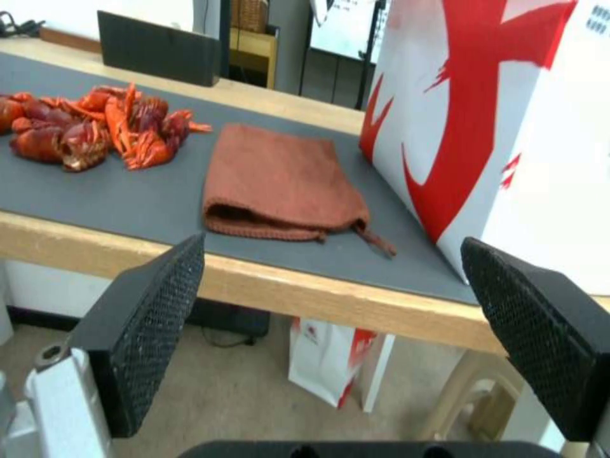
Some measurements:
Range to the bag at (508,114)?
224 millimetres
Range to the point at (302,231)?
261 millimetres
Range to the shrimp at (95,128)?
278 millimetres
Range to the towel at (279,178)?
326 millimetres
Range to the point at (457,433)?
1093 millimetres
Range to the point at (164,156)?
320 millimetres
